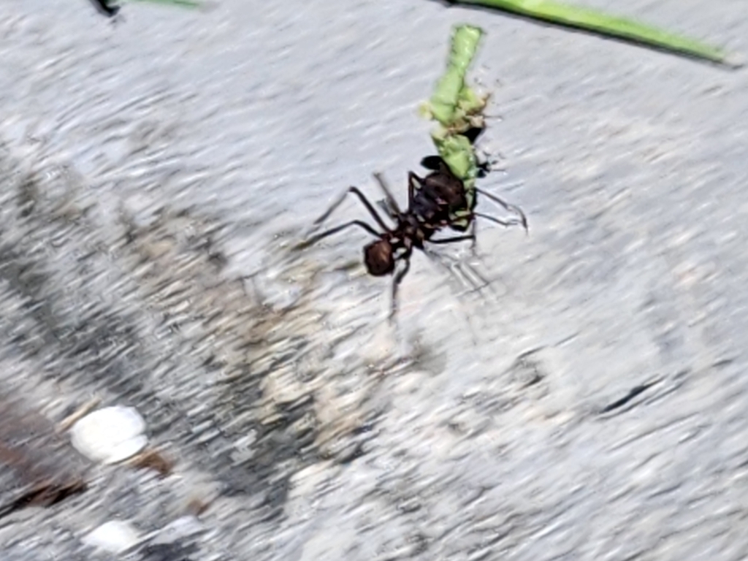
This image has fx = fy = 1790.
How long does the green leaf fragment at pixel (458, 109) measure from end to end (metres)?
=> 0.012 meters.
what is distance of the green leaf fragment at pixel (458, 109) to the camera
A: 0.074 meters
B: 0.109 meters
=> B
